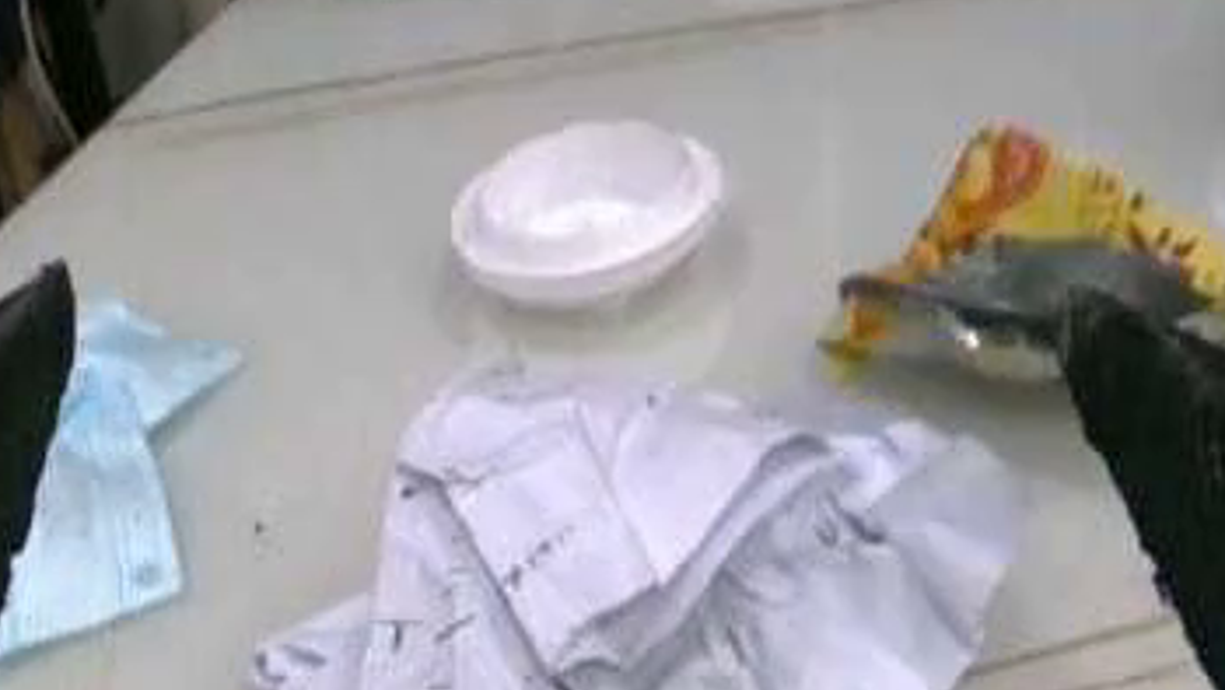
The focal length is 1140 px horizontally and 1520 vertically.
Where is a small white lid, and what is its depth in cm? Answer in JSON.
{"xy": [586, 201], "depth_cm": 42.4}
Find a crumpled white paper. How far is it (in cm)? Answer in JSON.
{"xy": [645, 604], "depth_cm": 21.6}
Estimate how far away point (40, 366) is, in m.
0.112
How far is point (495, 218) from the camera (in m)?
0.412
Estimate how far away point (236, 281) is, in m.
0.439
